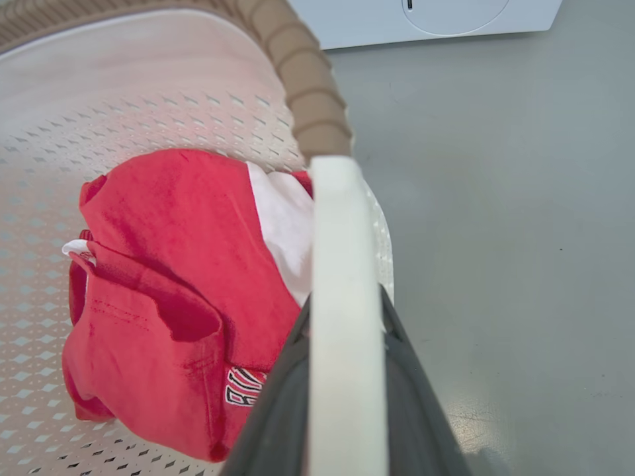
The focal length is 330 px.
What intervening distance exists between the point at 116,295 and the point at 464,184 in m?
0.34

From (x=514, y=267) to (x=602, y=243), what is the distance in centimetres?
8.8

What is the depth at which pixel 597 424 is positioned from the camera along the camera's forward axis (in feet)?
0.90

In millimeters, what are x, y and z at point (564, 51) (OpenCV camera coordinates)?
(277, -210, 335)

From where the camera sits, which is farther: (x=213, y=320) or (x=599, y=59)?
(x=599, y=59)

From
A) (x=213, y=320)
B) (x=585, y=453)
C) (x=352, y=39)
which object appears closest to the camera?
(x=213, y=320)

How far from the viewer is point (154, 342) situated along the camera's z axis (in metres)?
0.18

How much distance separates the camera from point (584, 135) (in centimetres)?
32.1

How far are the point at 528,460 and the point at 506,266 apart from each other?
0.20 m

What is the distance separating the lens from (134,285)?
198mm

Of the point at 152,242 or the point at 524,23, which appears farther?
the point at 524,23

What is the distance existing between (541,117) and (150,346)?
417mm

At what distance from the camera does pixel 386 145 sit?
38.6cm

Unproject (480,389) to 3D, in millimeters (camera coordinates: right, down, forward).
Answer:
(176, 165, 336)

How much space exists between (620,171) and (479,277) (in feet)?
0.59

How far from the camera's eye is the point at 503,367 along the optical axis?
1.071 feet

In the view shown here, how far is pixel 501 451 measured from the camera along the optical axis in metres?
0.32

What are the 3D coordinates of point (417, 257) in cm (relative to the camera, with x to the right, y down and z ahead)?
(11.5, 2.3, 36.6)

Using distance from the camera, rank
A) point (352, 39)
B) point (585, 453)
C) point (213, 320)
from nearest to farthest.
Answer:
point (213, 320) < point (585, 453) < point (352, 39)

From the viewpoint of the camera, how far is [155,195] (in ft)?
0.65

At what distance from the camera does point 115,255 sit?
0.20 meters

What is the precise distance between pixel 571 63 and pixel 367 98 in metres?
0.23
